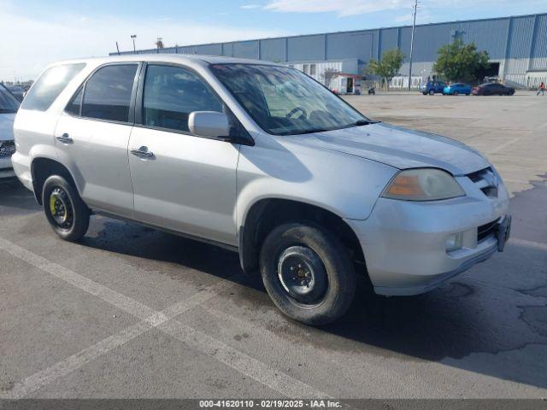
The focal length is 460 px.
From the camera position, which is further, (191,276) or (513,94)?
(513,94)

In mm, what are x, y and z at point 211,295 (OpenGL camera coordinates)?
(-510, -749, -3826)

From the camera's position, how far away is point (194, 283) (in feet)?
13.4

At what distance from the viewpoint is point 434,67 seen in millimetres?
64188

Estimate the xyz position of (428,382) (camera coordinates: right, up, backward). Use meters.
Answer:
(0.91, -1.04, -2.72)

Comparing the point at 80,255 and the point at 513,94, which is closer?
the point at 80,255

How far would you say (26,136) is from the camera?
4.96 m

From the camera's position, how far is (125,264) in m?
4.49

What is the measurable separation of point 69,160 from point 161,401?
2835mm

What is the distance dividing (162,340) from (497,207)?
97.3 inches

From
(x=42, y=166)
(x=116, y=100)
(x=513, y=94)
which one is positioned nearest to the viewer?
(x=116, y=100)

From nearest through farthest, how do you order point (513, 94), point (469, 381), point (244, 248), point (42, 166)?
1. point (469, 381)
2. point (244, 248)
3. point (42, 166)
4. point (513, 94)

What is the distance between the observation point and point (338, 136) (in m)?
3.47

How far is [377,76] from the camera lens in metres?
76.8

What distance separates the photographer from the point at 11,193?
24.7ft

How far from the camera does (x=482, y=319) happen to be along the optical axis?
3.42m

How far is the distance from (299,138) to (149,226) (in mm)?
1733

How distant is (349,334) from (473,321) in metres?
0.93

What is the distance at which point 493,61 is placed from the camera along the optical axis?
67.8 metres

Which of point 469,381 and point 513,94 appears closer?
point 469,381

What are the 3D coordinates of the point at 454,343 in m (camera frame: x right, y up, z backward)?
(1.21, -0.93, -3.12)

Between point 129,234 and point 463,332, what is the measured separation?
3725 mm

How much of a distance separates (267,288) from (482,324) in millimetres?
1583
